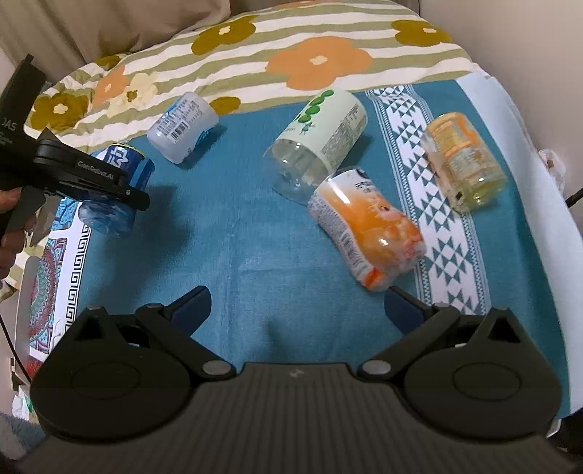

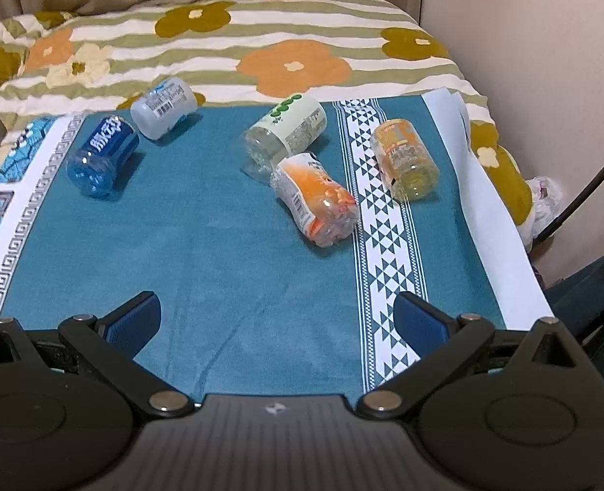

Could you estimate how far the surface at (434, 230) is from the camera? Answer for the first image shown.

Roughly 227 mm

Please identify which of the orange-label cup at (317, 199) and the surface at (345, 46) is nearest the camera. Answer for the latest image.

The orange-label cup at (317, 199)

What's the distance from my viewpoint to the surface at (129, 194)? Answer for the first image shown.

Roughly 190 mm

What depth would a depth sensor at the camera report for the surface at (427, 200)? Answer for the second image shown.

Roughly 407 mm

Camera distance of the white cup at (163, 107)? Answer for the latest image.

Roughly 411 mm

